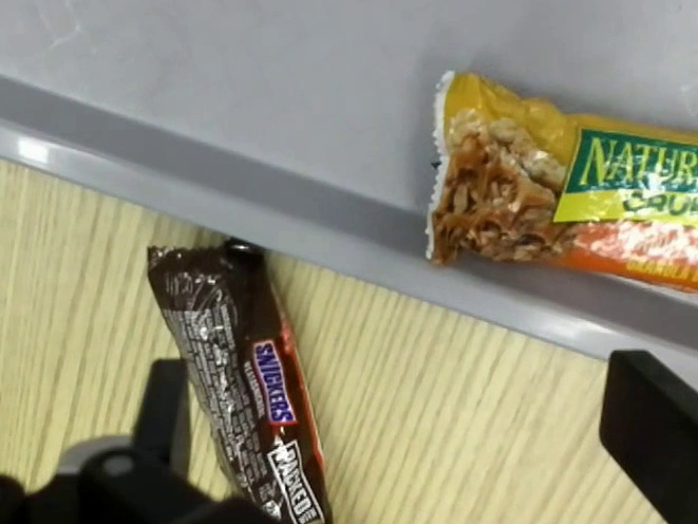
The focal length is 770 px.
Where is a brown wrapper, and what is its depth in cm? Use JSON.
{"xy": [228, 324], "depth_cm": 22.7}
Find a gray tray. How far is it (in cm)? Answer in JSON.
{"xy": [195, 66], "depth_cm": 22.4}
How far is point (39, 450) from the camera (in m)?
0.288
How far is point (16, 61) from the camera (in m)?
0.233
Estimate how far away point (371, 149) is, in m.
0.224
